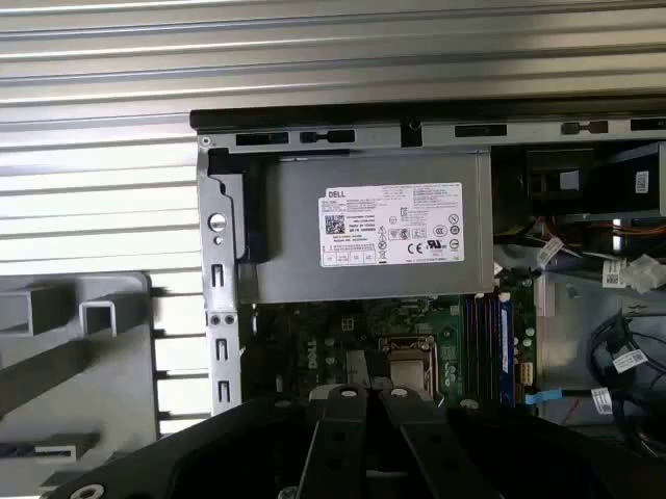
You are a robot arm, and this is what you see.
Tell me the distance from the camera to the processor socket at column 411, row 365. Use millimetres. A rough figure will do.

The depth is 367 mm.

Is the surface at column 29, row 57 out past 280 mm from the camera? Write 1 for yes and 0 for no.

1

which one is more distant the surface at column 631, row 191 or the surface at column 131, row 271

I'd go with the surface at column 131, row 271.

What distance is the surface at column 190, row 180 from the camera at (millimetres)? A rough figure will do.

The depth is 375 mm.

What distance separates the surface at column 582, row 75 from the camera (millimetres)? A rough figure will do.

It's 367 mm away.

Find the depth of the surface at column 586, row 390. Use millimetres. A rough figure will do.

The depth is 380 mm.

